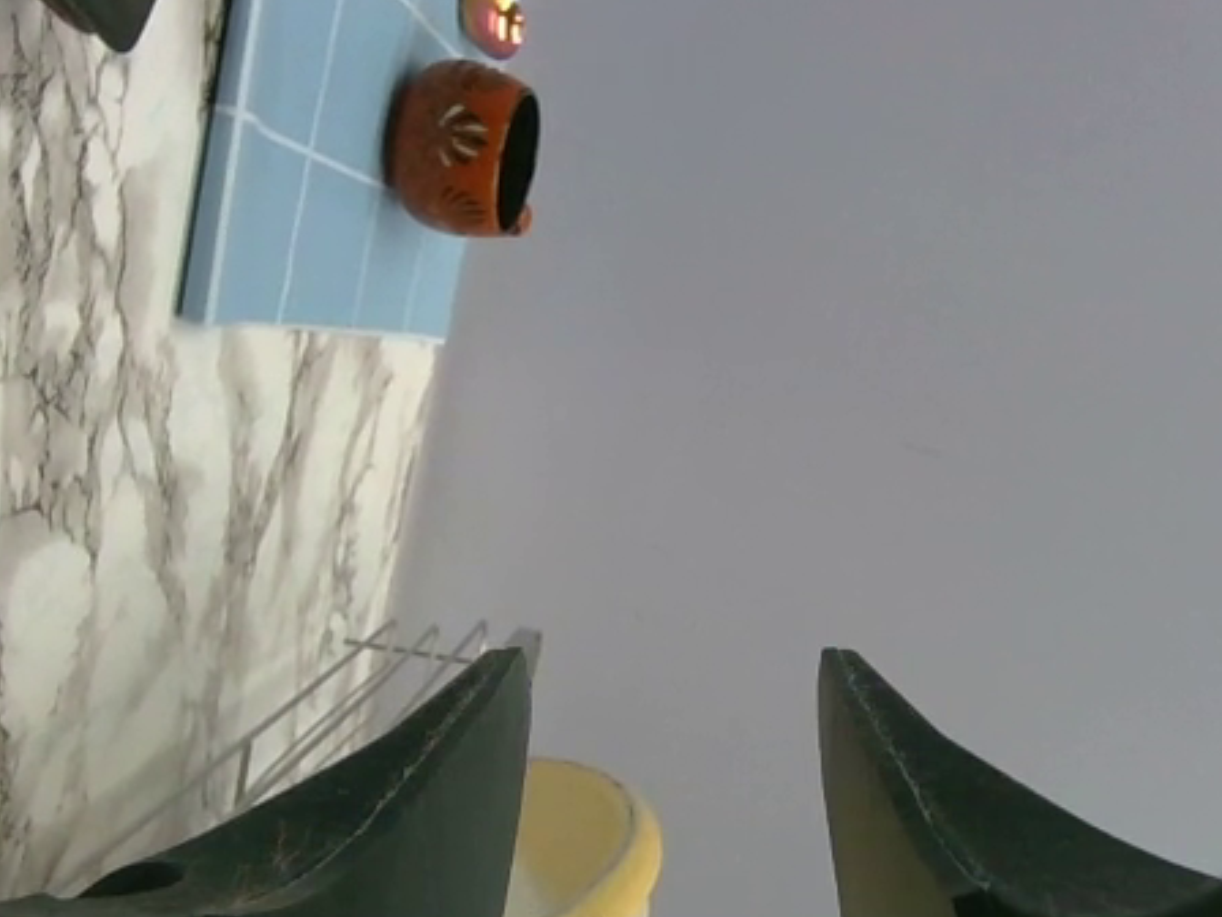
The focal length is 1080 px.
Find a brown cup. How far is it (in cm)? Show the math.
Location: (462, 132)
Opposite edges: (452, 230), (471, 60)
Size in the image = sqrt((471 - 452)^2 + (230 - 60)^2) = 171 px
Physical size ≈ 7.9 cm
Distance from the camera = focal length * physical size / size in the image = 1080 * 7.9 / 171 = 49.9 cm
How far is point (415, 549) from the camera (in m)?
0.726
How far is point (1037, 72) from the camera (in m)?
0.652
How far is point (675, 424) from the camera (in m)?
0.702
